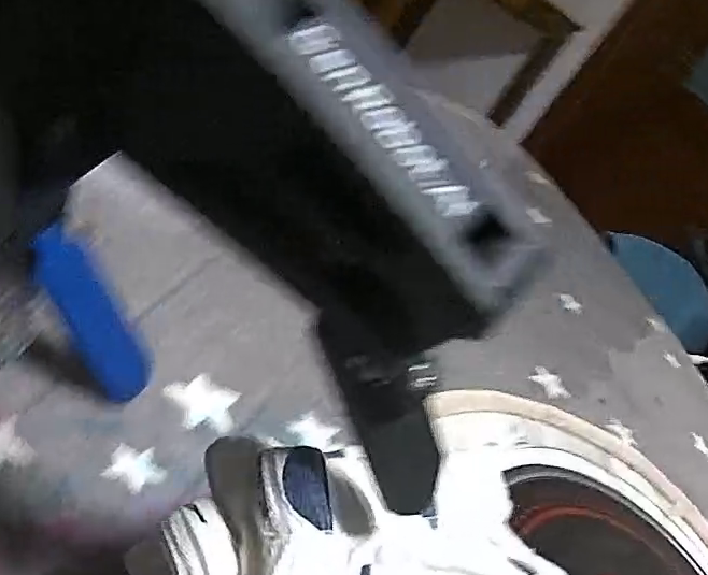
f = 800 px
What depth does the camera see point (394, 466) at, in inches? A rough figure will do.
It's roughly 6 in from the lens.
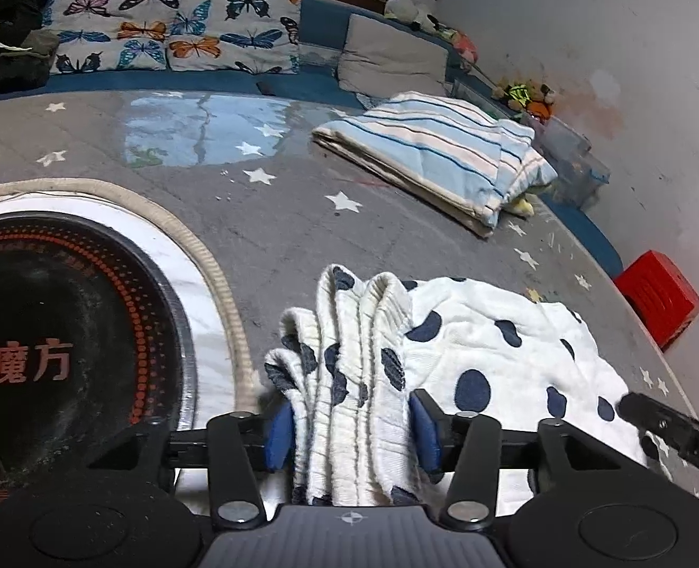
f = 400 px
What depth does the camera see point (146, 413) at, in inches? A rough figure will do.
It's roughly 6 in from the lens.
